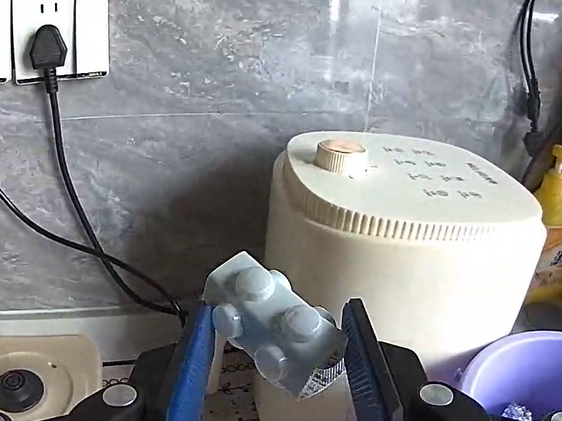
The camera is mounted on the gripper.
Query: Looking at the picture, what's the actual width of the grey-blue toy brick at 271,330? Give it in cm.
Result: 2.1 centimetres
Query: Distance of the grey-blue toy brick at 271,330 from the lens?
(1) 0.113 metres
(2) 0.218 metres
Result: (1)
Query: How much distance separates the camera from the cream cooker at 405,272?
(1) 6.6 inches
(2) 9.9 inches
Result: (2)
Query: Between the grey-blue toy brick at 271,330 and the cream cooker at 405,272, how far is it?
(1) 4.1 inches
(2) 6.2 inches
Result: (2)
